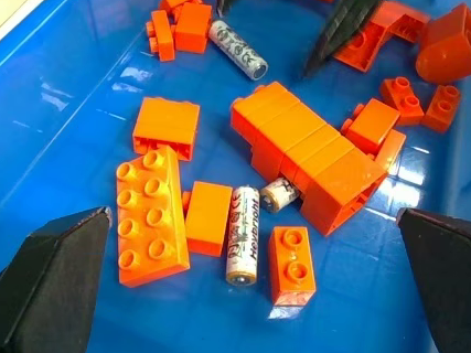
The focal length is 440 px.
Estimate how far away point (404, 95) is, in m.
0.246
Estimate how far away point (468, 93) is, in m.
0.249
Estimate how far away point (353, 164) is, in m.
0.190
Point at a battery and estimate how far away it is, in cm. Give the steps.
Position in the image: (243, 243)
Edge pixels: (241, 285), (244, 187)
Apparent span = √((244 - 241)² + (285 - 187)²) = 98 px
Physical span ≈ 4.4 cm
Distance = focal length × physical span / apparent span = 440 × 4.4 / 98 = 19.8 cm
